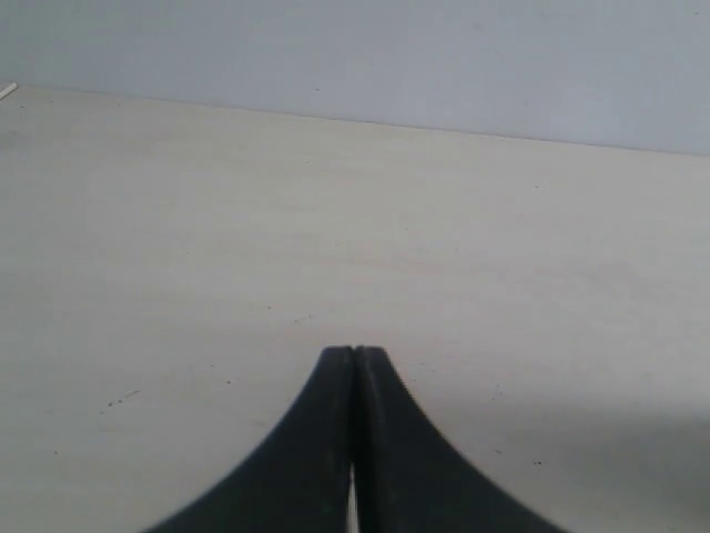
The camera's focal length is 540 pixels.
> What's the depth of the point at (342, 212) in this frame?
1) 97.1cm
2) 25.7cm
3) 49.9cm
3) 49.9cm
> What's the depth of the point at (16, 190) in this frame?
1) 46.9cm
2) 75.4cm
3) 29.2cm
1) 46.9cm
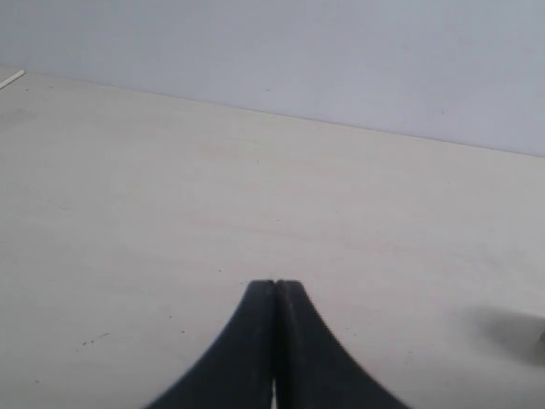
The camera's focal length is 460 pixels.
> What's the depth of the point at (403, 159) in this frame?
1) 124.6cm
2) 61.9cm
2) 61.9cm
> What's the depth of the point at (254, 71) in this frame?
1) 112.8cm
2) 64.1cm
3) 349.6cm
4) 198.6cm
2) 64.1cm
